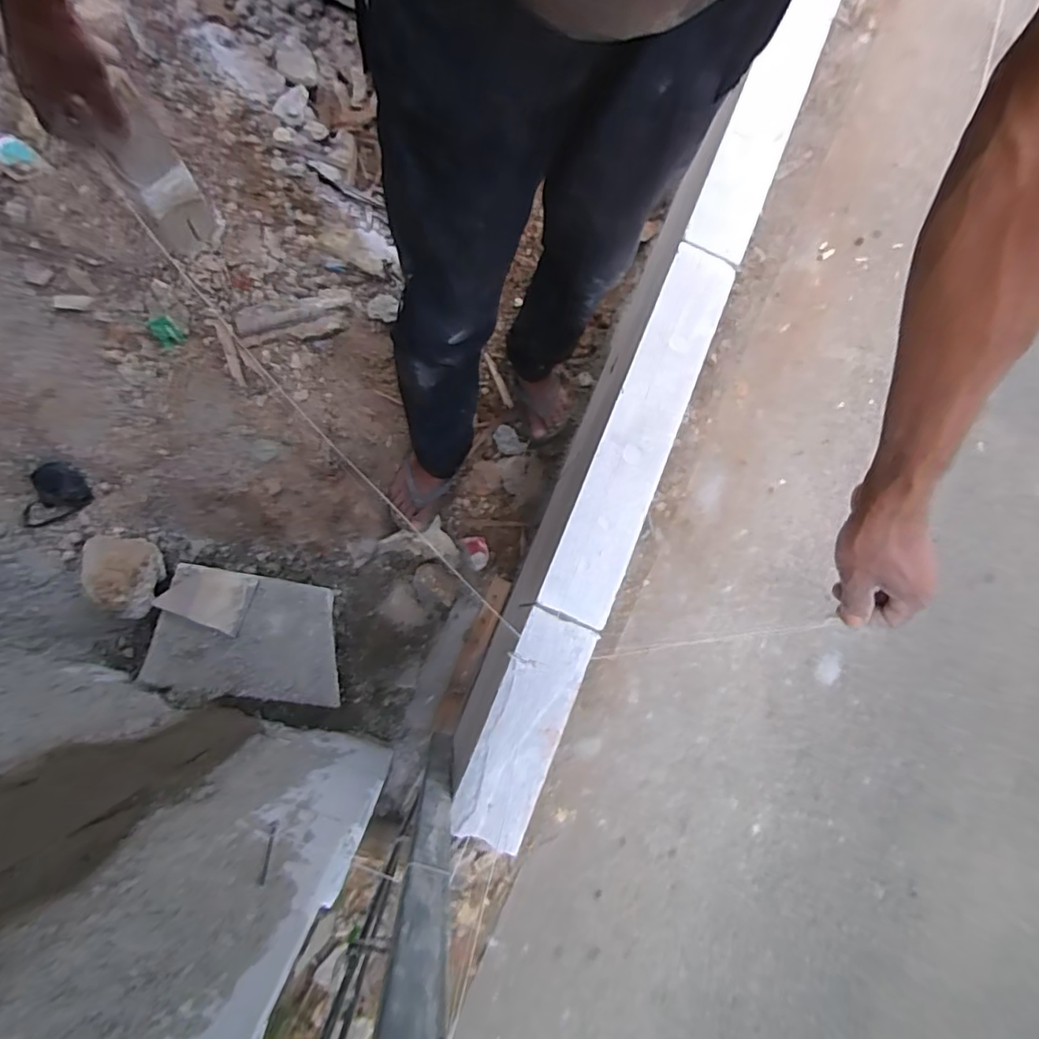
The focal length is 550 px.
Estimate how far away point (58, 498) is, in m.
0.888
